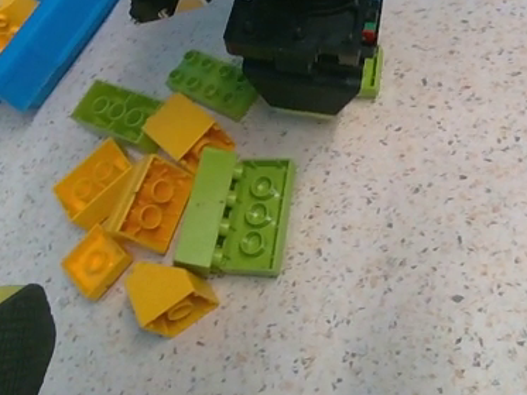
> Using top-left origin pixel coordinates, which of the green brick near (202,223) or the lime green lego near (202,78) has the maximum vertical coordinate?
The green brick.
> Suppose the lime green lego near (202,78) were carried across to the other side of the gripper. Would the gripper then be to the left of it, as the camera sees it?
Yes.
